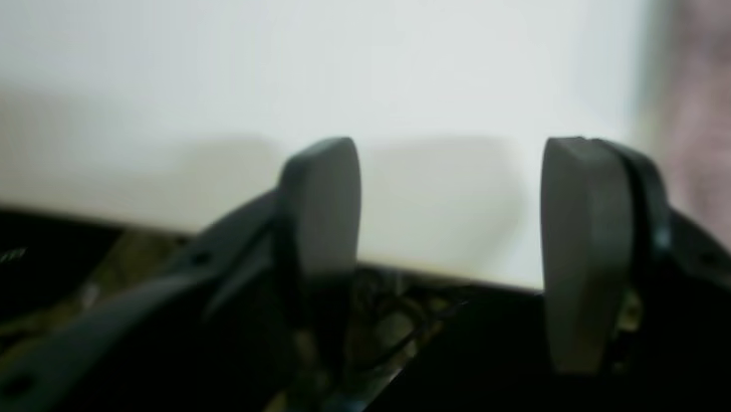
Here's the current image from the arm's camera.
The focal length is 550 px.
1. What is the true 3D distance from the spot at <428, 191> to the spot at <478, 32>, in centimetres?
4.1
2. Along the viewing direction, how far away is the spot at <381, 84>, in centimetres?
14.4
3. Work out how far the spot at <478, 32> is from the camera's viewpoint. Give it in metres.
0.126
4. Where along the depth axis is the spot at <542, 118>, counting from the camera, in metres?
0.122
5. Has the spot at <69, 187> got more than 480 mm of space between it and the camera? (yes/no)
no
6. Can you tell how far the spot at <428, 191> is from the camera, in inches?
5.6
